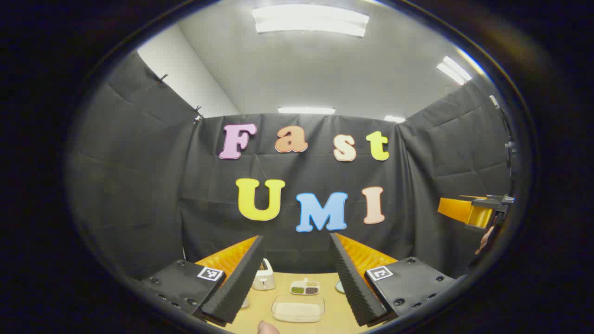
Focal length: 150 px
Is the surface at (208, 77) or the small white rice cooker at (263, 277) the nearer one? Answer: the small white rice cooker at (263, 277)
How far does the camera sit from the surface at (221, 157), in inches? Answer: 44.7 in
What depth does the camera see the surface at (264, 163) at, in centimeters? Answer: 111.3 cm
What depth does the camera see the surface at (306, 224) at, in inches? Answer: 39.3 in
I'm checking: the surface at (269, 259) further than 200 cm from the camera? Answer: no
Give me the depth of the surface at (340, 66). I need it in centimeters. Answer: 168.6 cm
